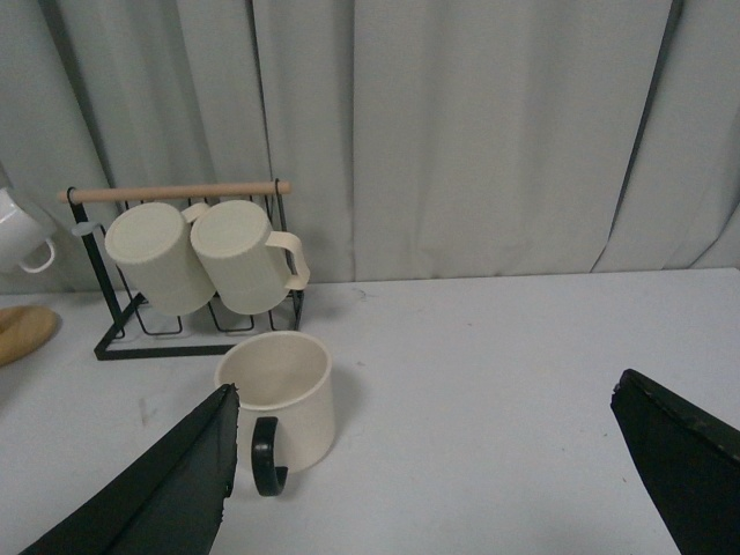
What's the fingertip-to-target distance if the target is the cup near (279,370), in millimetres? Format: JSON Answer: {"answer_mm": 355}
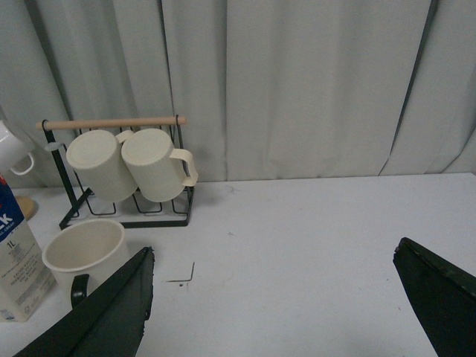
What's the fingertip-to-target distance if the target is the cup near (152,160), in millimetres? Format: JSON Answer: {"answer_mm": 349}
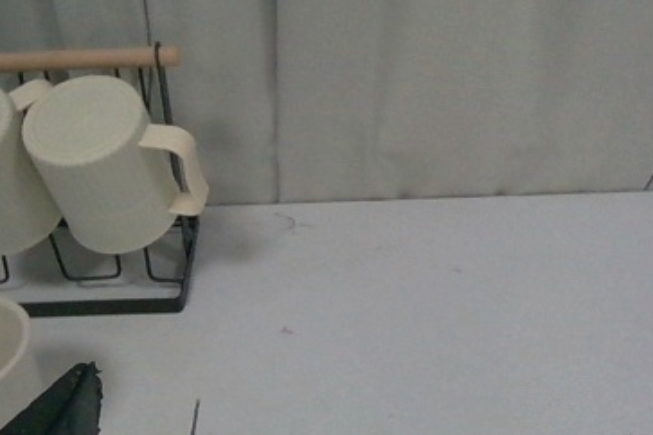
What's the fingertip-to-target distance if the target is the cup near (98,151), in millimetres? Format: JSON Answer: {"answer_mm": 348}
